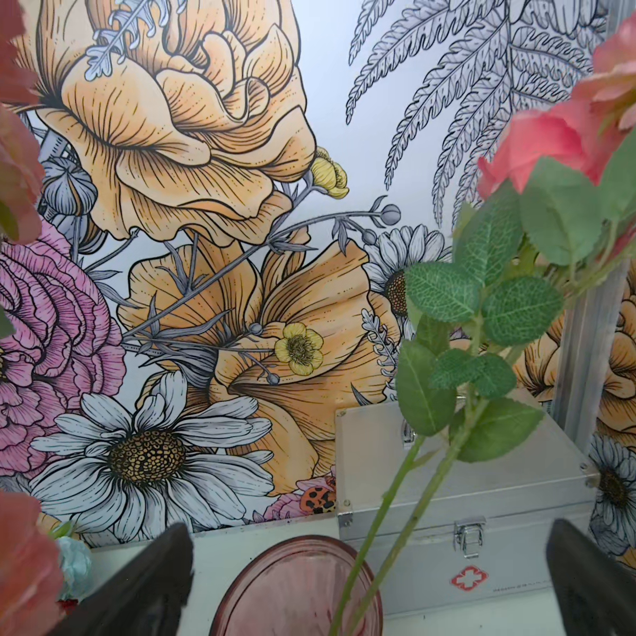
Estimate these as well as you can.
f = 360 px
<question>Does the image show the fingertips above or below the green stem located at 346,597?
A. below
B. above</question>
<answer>B.</answer>
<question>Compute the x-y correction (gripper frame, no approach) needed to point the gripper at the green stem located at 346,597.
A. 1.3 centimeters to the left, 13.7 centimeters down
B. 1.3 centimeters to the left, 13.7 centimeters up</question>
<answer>A.</answer>
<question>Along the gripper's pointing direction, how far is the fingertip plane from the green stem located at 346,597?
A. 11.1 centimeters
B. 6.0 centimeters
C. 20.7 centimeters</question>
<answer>B.</answer>
